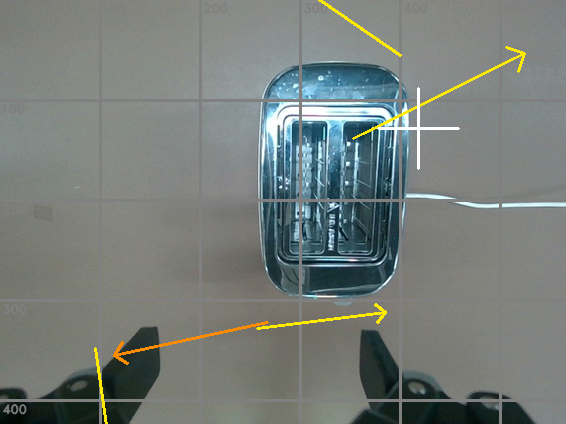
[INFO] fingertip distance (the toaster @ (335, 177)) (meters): 0.228
